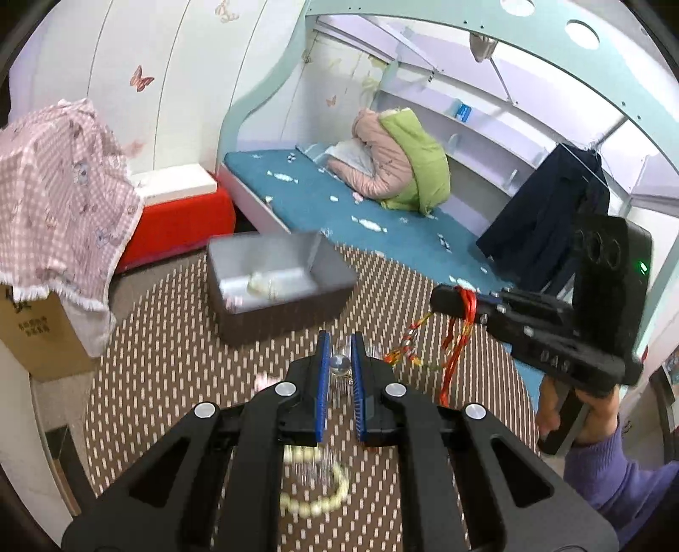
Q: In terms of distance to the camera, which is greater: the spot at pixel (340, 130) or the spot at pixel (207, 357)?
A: spot at pixel (340, 130)
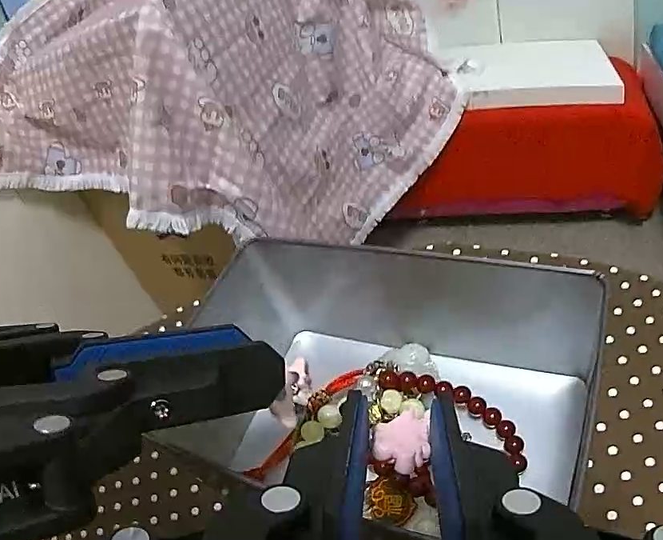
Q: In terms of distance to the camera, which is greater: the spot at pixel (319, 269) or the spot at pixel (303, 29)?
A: spot at pixel (303, 29)
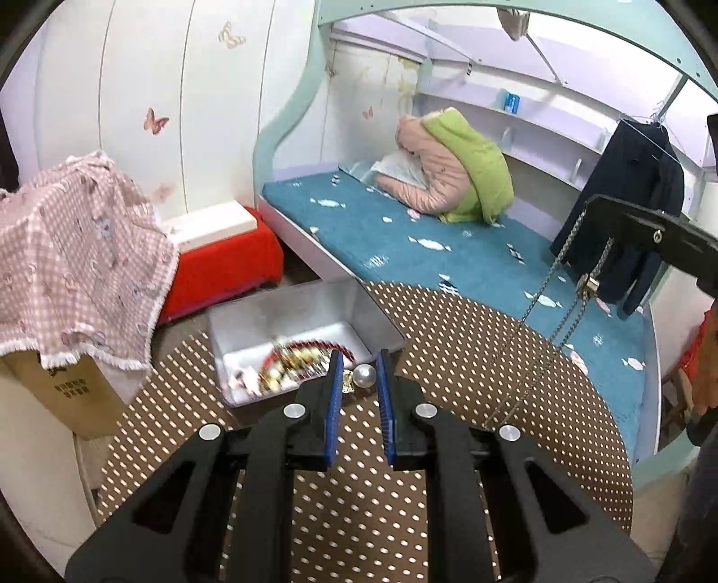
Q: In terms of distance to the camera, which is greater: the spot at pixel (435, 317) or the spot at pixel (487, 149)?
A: spot at pixel (487, 149)
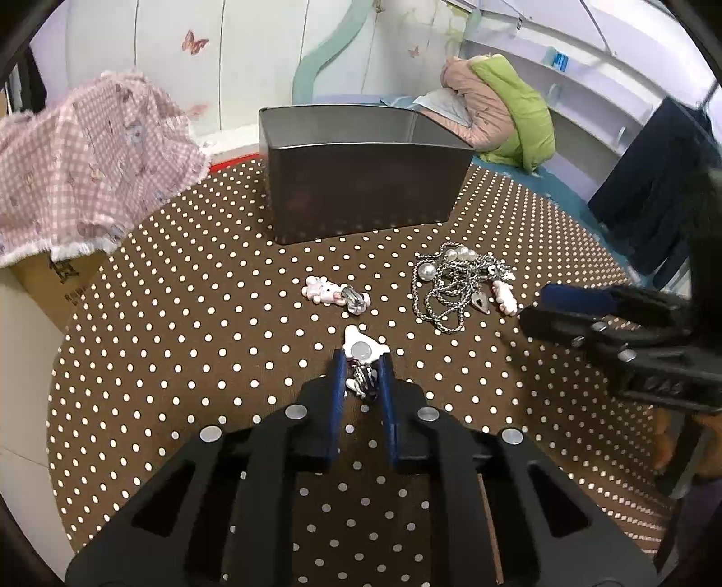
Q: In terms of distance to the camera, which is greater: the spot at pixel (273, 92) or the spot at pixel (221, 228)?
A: spot at pixel (273, 92)
